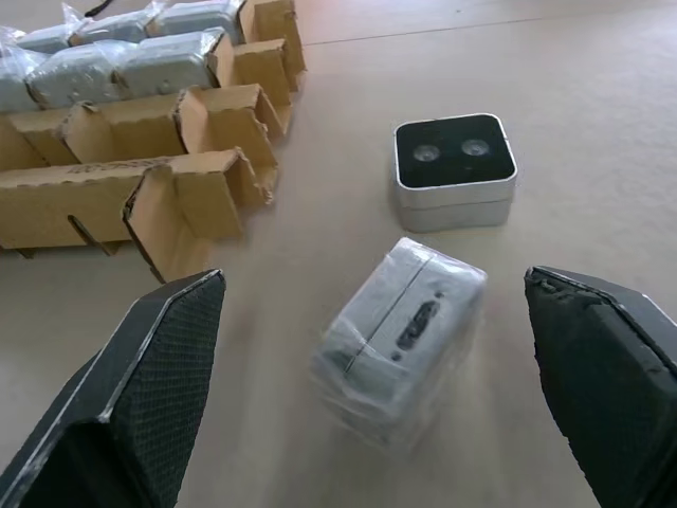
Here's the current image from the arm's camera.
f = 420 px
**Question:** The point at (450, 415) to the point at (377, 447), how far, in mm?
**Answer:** Straight line: 21 mm.

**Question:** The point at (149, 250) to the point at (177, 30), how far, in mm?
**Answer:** Straight line: 126 mm.

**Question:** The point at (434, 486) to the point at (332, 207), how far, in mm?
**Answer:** Straight line: 103 mm.

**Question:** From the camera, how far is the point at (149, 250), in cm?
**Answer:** The depth is 13.7 cm.

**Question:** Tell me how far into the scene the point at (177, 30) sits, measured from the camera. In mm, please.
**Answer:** Roughly 201 mm.

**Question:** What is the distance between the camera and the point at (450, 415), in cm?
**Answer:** Around 10.8 cm.

